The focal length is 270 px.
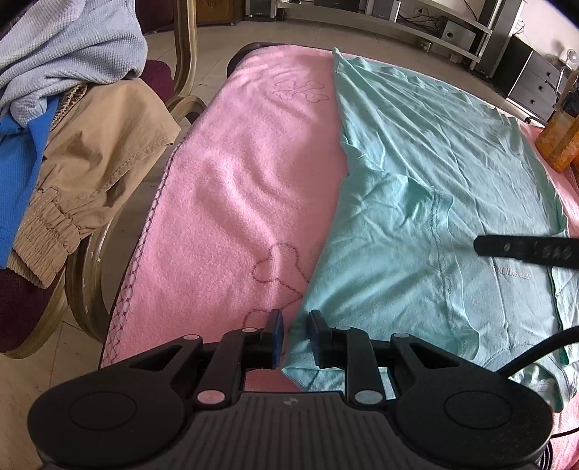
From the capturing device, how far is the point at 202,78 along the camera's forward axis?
0.96 metres

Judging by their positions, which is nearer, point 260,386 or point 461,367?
point 461,367

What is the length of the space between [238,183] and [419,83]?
36.3 cm

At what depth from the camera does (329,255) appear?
177mm

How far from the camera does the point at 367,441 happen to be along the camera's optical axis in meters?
0.04

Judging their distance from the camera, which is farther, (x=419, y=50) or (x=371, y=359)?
(x=419, y=50)

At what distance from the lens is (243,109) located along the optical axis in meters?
0.26

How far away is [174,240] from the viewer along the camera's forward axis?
7.18 inches

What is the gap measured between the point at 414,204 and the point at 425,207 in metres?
0.01

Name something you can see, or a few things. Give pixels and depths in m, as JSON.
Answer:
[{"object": "folded-in sleeve", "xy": [394, 203], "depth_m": 0.207}]

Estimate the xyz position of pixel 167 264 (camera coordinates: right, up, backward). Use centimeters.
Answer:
(-8.6, -0.6, -17.4)

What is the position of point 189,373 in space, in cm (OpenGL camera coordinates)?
(-3.3, -3.8, -7.7)

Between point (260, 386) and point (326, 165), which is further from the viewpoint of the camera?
point (326, 165)

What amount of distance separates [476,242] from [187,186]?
24.7 cm

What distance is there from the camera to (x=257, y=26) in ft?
4.62

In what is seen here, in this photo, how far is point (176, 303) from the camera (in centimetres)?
16.2

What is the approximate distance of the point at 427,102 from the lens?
0.31m

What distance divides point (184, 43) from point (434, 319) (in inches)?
16.41
